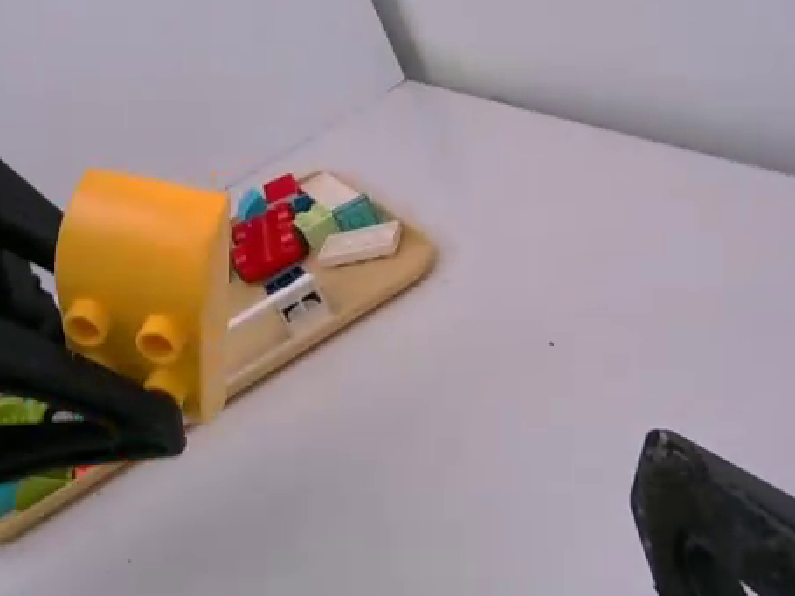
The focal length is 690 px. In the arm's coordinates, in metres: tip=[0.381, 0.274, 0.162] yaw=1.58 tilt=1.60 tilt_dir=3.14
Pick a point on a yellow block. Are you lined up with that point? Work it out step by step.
Yellow block: pixel (142, 263)
Where the gripper would land if lowered straight down: below the image
Error right in the image ≈ -0.026 m
Error up in the image ≈ 0.048 m
Image right, in the arm's axes = (cos(yaw), sin(yaw)) = (cos(1.58), sin(1.58)) = (-0.009, 1.000)
Image up, in the arm's axes = (-sin(yaw), cos(yaw)) = (-1.000, -0.009)
Move = error right × image right + error up × image up = -0.026 × (-0.009, 1.000) + 0.048 × (-1.000, -0.009) = (-0.048, -0.026) m
Target = tip + move = (0.381, 0.274) + (-0.048, -0.026) = (0.333, 0.248) m
Length of the move = √((-0.048)² + (-0.026)²) = 0.055 m
Lined up (within 0.02 m)? 0.055 ≥ 0.02, so no
